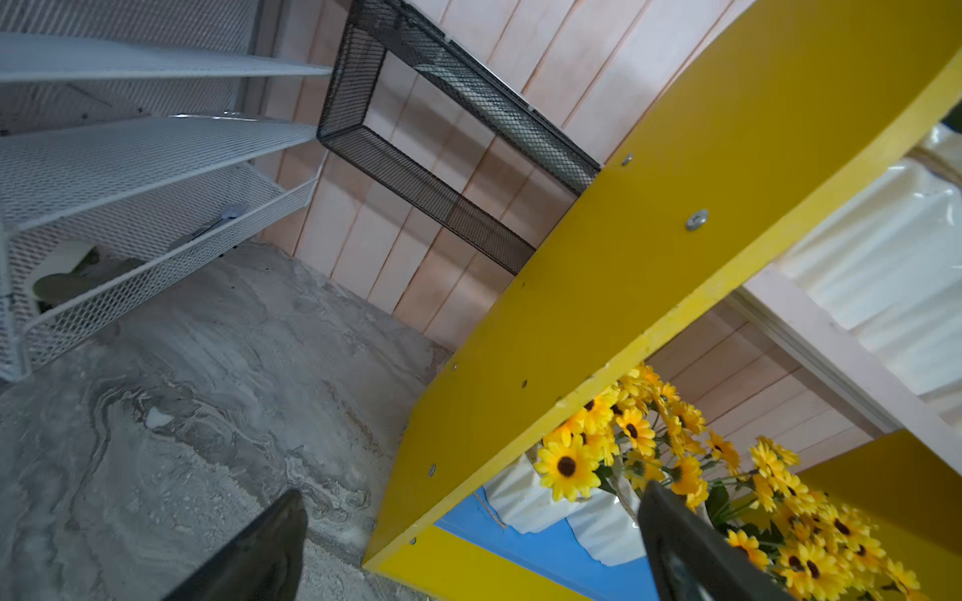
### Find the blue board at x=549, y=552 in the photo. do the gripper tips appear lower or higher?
The gripper tips are higher in the photo.

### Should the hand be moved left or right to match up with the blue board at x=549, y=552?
To center on the blue board at x=549, y=552, the arm must translate right.

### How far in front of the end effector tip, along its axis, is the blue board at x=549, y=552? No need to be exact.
The gripper's remaining advance to be level with the blue board at x=549, y=552 is 12 centimetres.

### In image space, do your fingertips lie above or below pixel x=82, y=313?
The fingertips appear below pixel x=82, y=313 in the 2D image.

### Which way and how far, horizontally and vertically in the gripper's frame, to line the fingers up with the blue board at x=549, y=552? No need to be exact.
The sideways and vertical offset from the gripper's axis to the blue board at x=549, y=552 is 7 centimetres to the right and 23 centimetres down.

